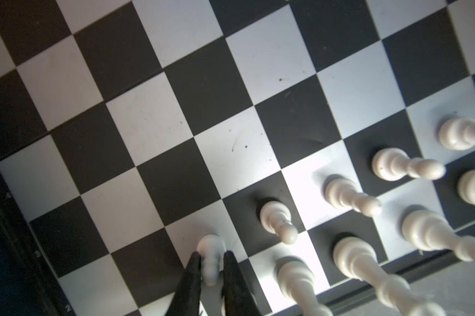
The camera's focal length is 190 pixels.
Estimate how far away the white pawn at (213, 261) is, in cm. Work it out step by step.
Physical span ≈ 2.2 cm
Opposite edges: (207, 234), (217, 277)
Apparent span = √((217 - 207)² + (277 - 234)²) = 44 px
Distance = focal length · physical span / apparent span = 190 · 2.2 / 44 = 9.5 cm
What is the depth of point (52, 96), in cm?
10.1
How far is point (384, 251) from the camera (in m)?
0.10
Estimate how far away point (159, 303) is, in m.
0.11
